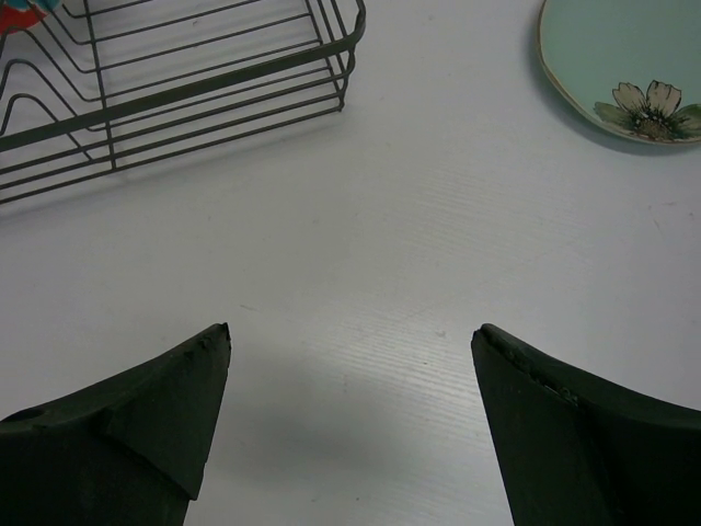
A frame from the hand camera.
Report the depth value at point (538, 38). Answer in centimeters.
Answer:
36.5
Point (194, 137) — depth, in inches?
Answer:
14.3
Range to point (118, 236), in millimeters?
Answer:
343
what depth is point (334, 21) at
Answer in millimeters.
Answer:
392
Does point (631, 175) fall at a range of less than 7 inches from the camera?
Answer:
No
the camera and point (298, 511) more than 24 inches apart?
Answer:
No
